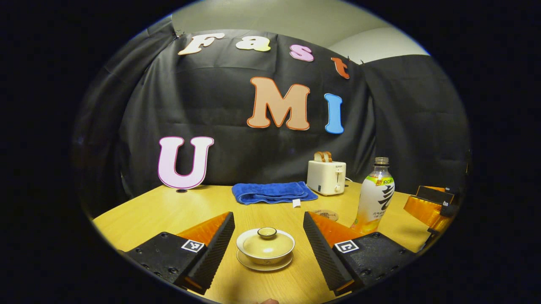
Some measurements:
distance from camera to the point at x=168, y=143? ~0.542 m
If you stretched a string from the table at x=169, y=211 straight to the drink bottle at x=377, y=198, how long would it be? ~0.485 m
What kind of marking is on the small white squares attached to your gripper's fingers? The white squares carry black, square-shaped printed markers with a simple symbol inside.
I'd like the distance from the camera to the table at x=169, y=211. ~0.283 m
Is the white toaster at x=326, y=177 set back farther from the camera than the pale lidded teacup at x=266, y=246? (yes/no) yes
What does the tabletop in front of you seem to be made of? Wood, or a wood-look material
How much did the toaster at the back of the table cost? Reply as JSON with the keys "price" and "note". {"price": null, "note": "The toaster's price can't be told from the photo."}
